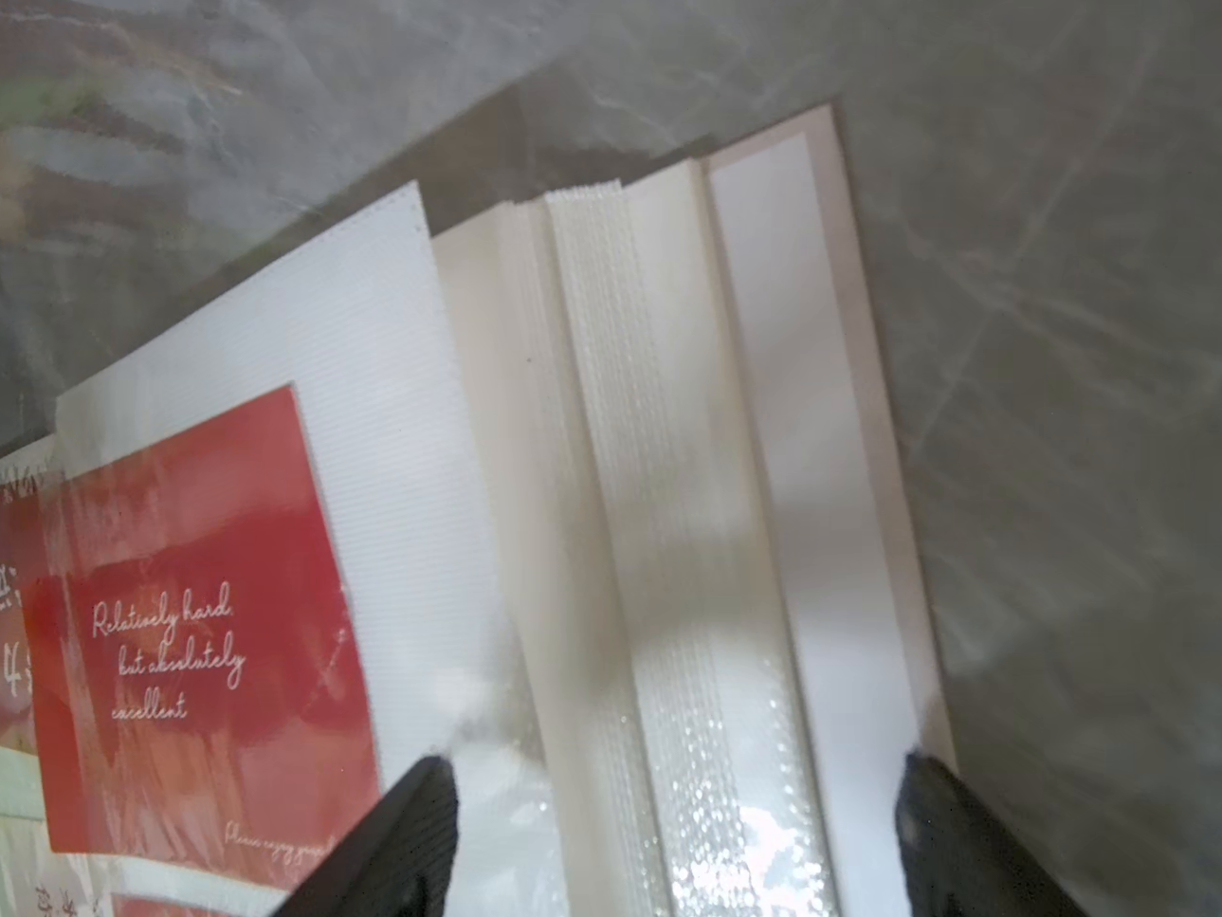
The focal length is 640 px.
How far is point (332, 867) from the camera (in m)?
0.071
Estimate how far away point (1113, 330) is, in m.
0.085
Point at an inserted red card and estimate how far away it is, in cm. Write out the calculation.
Location: (202, 706)
Edges: (158, 443), (224, 874)
Apparent size = sqrt((224 - 158)^2 + (874 - 443)^2) = 436 px
Physical size ≈ 9.7 cm
Depth = focal length * physical size / apparent size = 640 * 9.7 / 436 = 14.2 cm
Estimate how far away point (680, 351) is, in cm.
11.0
